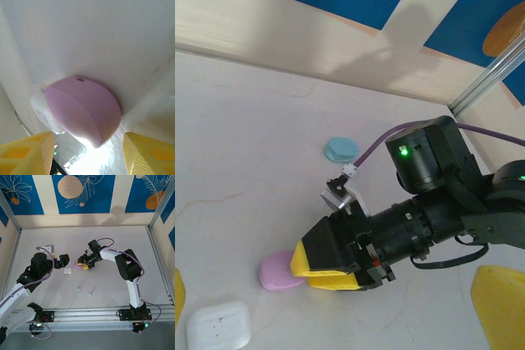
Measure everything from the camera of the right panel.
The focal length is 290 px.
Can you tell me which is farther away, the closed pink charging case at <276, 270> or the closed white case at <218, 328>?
It would be the closed pink charging case.
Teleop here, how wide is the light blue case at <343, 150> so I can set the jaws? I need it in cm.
That'd be about 6.0 cm.
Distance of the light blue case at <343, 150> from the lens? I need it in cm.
Depth: 49.1 cm.
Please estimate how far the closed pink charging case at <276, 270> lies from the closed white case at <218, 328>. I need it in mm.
About 79 mm apart.
